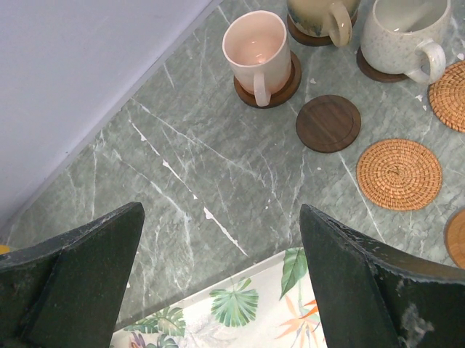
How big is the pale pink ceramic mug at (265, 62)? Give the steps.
Real size ≈ 11.3 cm
Opposite edges: (242, 16), (279, 89)
Size in pixels = √((279 - 242)² + (89 - 16)²) = 82 px
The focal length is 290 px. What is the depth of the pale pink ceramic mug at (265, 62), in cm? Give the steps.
Distance from the camera = focal length · real size / size in pixels = 290 · 11.3 / 82 = 40.0 cm
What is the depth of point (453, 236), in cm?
33.2
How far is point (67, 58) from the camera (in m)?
0.46
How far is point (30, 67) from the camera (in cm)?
43.1
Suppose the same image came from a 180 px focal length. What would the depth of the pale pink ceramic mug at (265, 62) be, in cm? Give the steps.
Distance from the camera = focal length · real size / size in pixels = 180 · 11.3 / 82 = 24.8 cm
